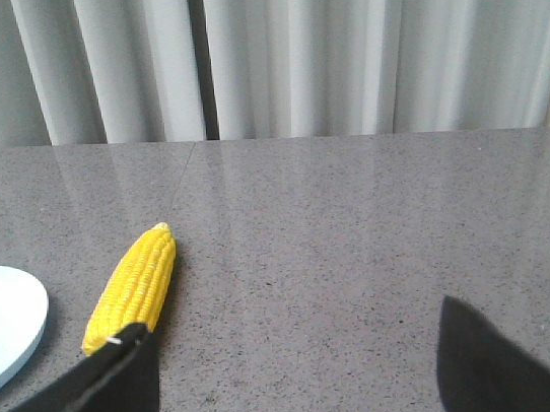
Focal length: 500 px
Q1. After a vertical cut through the gripper's center, which piece, right or left, should I keep to get rid of the corn?
A1. Right.

Q2. Which side edge of the image, right or left, would the corn reach first if pushed sideways along the shortest route out?
A2. Left.

Q3. With the camera held level facing north, which way from centre lies the plate at pixel 8,299, west or east?
A3. West.

